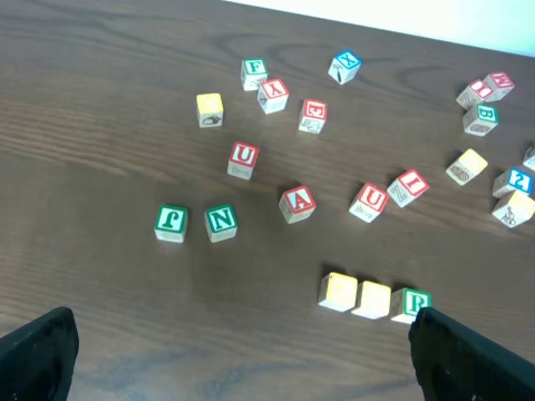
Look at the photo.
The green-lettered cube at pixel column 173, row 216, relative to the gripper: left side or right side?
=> left
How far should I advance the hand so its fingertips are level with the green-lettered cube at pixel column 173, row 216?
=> 26.8 cm
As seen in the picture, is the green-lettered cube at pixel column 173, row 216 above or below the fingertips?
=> above
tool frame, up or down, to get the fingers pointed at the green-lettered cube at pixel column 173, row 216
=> down
